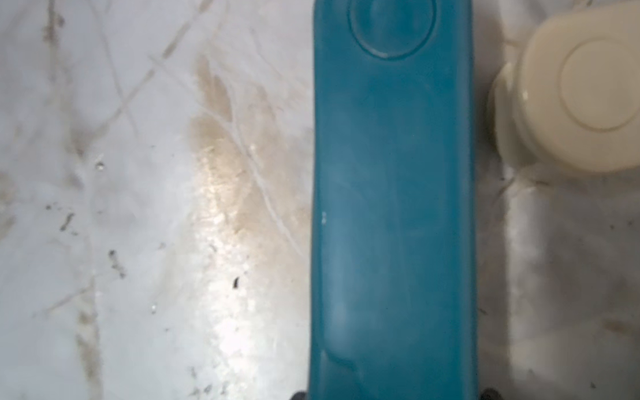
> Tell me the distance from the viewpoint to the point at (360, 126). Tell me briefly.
The point at (360, 126) sits 3.0 in from the camera.
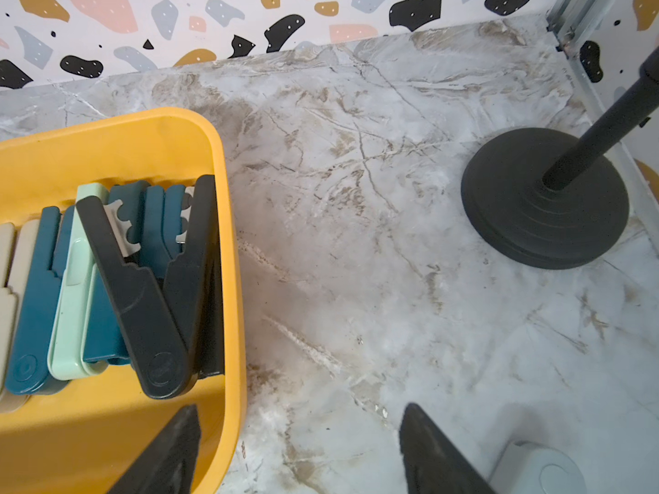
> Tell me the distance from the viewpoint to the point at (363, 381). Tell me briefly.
The point at (363, 381) sits 8.7 in from the camera.
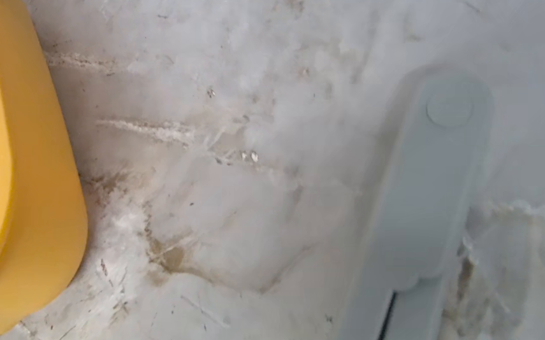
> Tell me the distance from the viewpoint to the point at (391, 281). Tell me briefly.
The point at (391, 281) sits 6.1 in from the camera.
